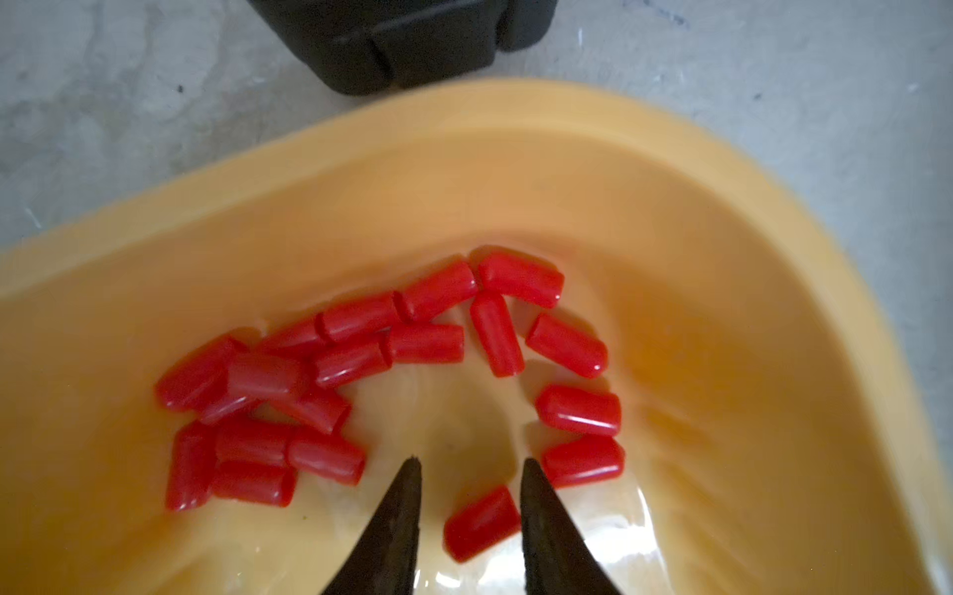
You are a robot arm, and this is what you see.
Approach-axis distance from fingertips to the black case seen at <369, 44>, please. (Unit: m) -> 0.033 m.
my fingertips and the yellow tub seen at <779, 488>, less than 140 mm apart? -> Yes.
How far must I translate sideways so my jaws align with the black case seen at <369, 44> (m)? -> Left by 0.025 m.
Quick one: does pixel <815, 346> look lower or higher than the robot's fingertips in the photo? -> Higher.
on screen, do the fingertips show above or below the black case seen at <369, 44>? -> Below.
